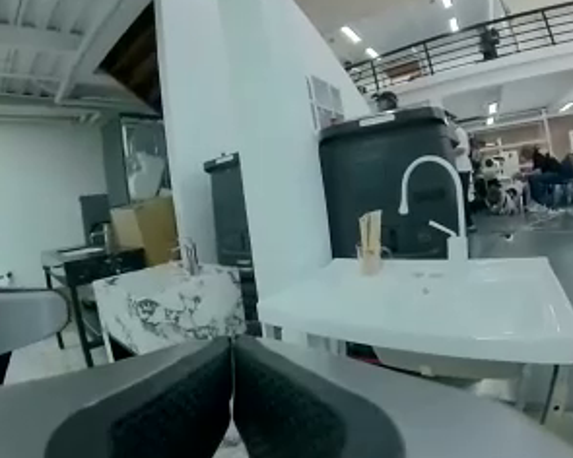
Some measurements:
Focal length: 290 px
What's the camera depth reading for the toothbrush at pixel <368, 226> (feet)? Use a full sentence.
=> The picture puts the toothbrush at pixel <368, 226> at a depth of 3.0 ft.
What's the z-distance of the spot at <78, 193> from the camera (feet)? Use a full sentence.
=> The camera sees the spot at <78, 193> at a depth of 11.2 ft.
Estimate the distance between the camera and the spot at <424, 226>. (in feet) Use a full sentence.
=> The range from the camera to the spot at <424, 226> is 3.6 ft.
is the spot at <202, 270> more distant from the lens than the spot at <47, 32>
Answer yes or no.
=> No.
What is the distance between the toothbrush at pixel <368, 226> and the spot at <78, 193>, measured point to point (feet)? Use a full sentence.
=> In the real scene, the toothbrush at pixel <368, 226> and the spot at <78, 193> are separated by 13.2 ft, point to point.
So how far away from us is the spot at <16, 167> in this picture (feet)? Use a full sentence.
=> The spot at <16, 167> has a depth from the camera of 9.1 ft.
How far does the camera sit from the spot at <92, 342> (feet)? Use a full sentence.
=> The picture puts the spot at <92, 342> at a depth of 5.3 ft.
